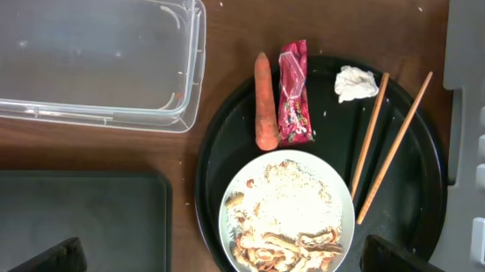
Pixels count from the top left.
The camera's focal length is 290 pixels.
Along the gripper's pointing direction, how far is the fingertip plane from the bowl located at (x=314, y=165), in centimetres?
Roughly 28 cm ahead of the tips.
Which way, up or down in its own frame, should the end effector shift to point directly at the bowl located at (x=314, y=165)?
In the end effector's frame, pointing straight at the bowl located at (x=314, y=165) requires the gripper to move down.
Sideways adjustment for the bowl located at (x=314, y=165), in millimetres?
For the bowl located at (x=314, y=165): 123 mm to the right.
